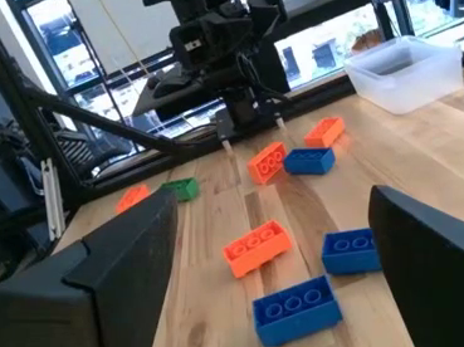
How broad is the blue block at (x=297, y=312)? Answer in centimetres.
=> 3.6 centimetres.
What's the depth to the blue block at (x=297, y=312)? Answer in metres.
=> 0.310 metres.
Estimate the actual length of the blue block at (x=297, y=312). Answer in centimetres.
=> 6.5 centimetres.
